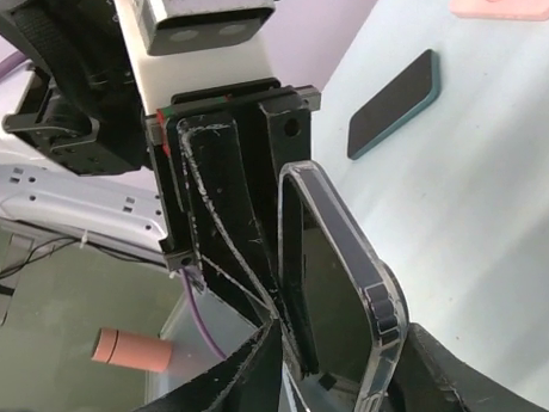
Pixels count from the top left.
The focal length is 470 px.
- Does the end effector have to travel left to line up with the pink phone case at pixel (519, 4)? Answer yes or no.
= no
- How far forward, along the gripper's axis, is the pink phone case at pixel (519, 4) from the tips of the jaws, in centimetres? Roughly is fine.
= 36
